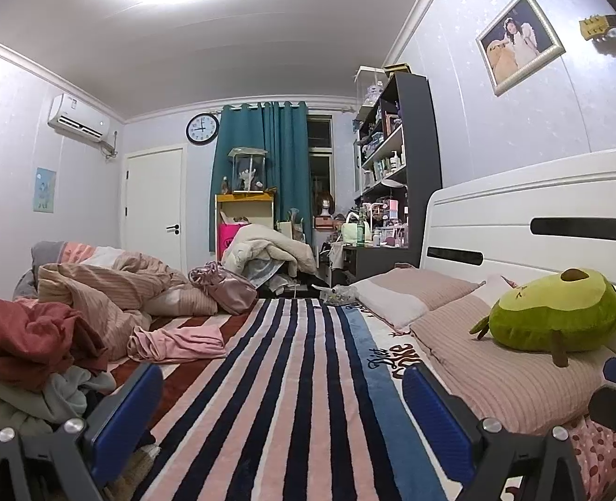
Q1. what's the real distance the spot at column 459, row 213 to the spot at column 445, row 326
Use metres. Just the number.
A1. 0.74

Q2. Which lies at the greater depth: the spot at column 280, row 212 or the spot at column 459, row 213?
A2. spot at column 280, row 212

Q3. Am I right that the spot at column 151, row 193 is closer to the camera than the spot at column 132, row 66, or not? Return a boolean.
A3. false

